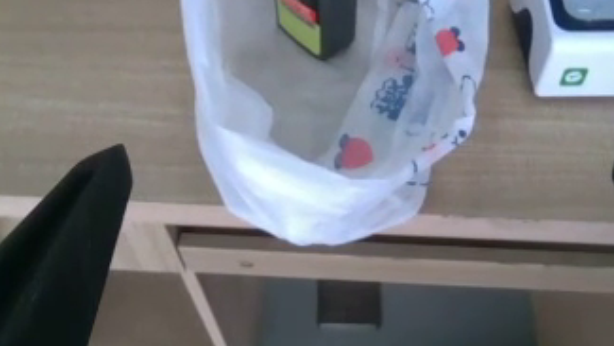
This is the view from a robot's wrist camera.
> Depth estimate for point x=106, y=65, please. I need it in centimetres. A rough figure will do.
50 centimetres
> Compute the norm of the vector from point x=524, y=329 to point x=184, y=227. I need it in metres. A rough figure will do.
0.80 metres
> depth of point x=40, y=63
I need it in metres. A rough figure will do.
0.50 metres
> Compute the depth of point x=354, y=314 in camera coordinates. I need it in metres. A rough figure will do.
1.11 metres
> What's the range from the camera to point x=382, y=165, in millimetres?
433 millimetres
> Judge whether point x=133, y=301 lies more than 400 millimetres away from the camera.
yes
